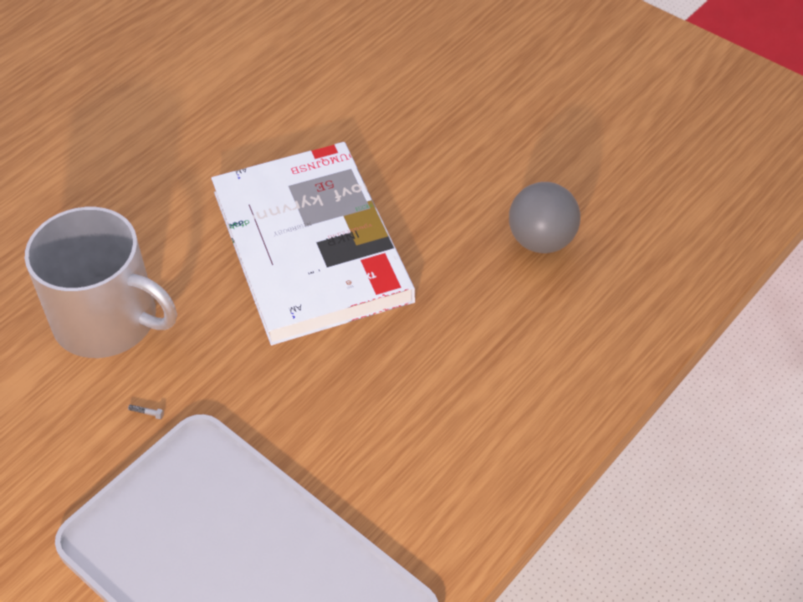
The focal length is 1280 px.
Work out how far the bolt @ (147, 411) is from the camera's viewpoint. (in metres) 1.016
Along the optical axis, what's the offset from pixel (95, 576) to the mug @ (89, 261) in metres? 0.158
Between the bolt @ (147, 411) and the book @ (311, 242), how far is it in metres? 0.206
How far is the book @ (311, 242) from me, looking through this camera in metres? 1.104
